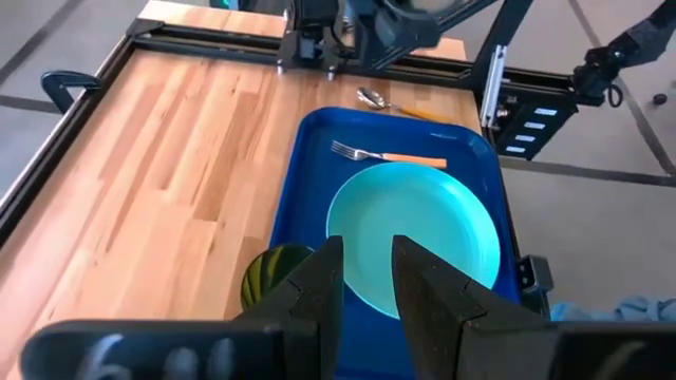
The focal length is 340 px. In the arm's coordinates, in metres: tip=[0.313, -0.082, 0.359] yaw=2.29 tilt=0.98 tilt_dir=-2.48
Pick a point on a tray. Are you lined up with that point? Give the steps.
Tray: pixel (374, 352)
Spot straight below the gripper: below the picture
Gap right in the picture ≈ 0.065 m
Gap up in the picture ≈ 0.043 m
Picture right, in the arm's axes = (cos(yaw), sin(yaw)) = (cos(2.29), sin(2.29)) = (-0.659, 0.752)
Picture up, in the arm's axes = (-sin(yaw), cos(yaw)) = (-0.752, -0.659)
Move = gap right * picture right + gap up * picture up = 0.065 * (-0.659, 0.752) + 0.043 * (-0.752, -0.659) = (-0.075, 0.021) m
Target = tip + move = (0.313, -0.082) + (-0.075, 0.021) = (0.238, -0.061) m
Distance to move = sqrt((-0.075)^2 + 0.021^2) = 0.078 m
Lined up (within 0.02 m)? 0.078 >= 0.02, so no
